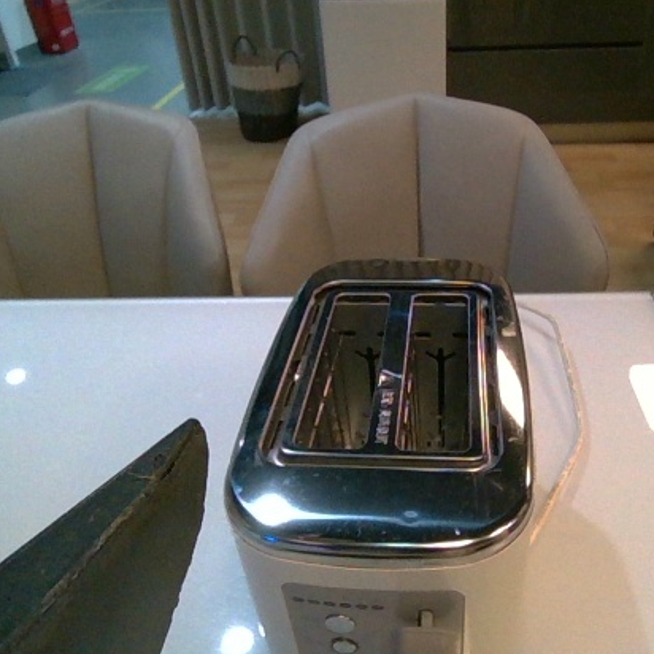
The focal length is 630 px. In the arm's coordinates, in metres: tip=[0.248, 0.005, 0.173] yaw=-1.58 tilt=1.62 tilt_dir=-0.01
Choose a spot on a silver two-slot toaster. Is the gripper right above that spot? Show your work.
Silver two-slot toaster: at (384, 457)
Going straight down, the gripper lands: below the picture
Error right in the picture ≈ -0.027 m
Error up in the picture ≈ 0.160 m
Picture right, in the arm's axes = (cos(yaw), sin(yaw)) = (cos(-1.58), sin(-1.58)) = (-0.009, -1.000)
Picture up, in the arm's axes = (-sin(yaw), cos(yaw)) = (1.000, -0.009)
Move = error right · picture right + error up · picture up = -0.027 · (-0.009, -1.000) + 0.160 · (1.000, -0.009) = (0.160, 0.026) m
Target = tip + move = (0.248, 0.005) + (0.160, 0.026) = (0.408, 0.031) m
Distance to move = √(0.160² + 0.026²) = 0.162 m
Lined up (within 0.02 m)? 0.162 ≥ 0.02, so no
